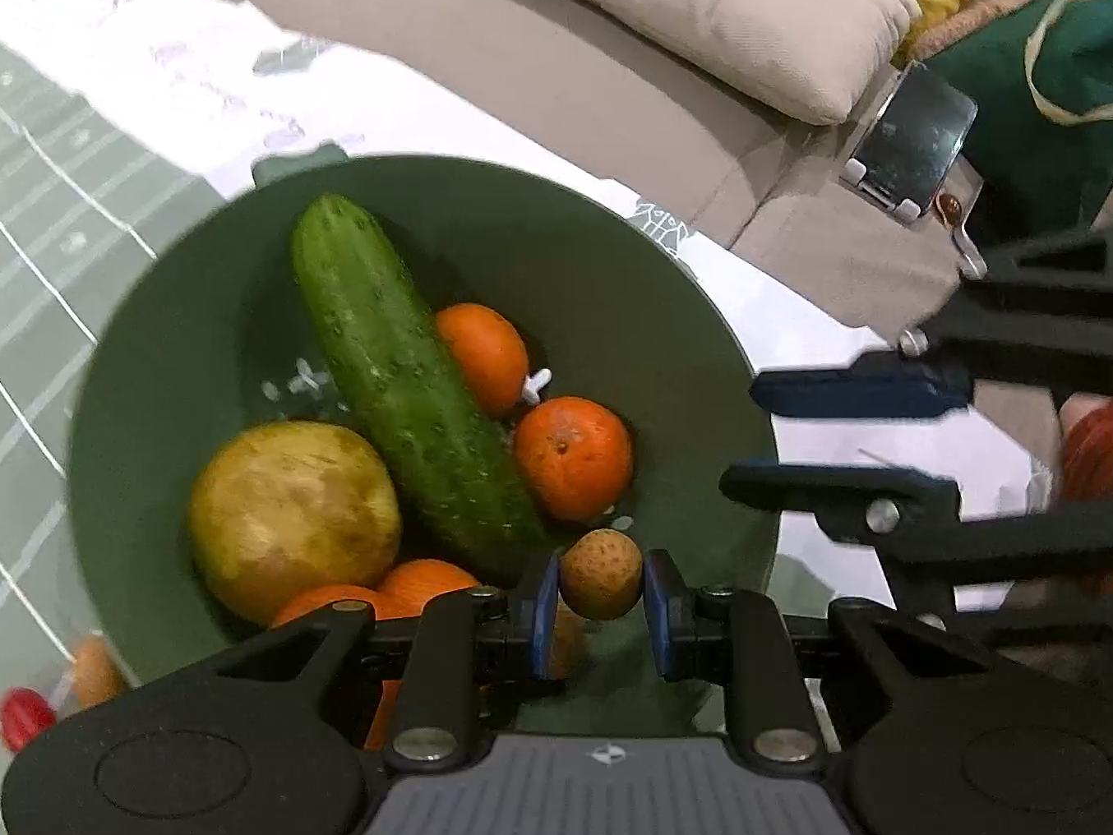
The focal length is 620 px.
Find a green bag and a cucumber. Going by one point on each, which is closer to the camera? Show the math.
Green bag: at (1072, 76), depth ≈ 35.6 cm
Cucumber: at (446, 454), depth ≈ 17.4 cm
Comparison: 17.4 < 35.6
Closer to the camera: cucumber
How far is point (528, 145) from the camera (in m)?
0.330
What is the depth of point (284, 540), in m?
0.137
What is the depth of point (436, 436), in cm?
17.3
